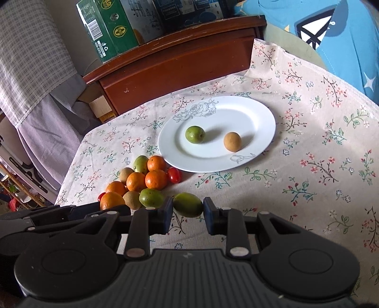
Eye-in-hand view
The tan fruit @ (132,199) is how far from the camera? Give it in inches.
Estimated at 9.0 in.
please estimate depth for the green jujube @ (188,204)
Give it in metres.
Estimated at 0.136 m.
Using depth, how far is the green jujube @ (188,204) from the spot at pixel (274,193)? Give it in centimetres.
Around 11.2 cm.
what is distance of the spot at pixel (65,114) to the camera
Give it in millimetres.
It's roughly 512 mm from the lens.
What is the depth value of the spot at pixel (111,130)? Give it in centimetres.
44.8 cm or so.
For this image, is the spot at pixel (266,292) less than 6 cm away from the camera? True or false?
True
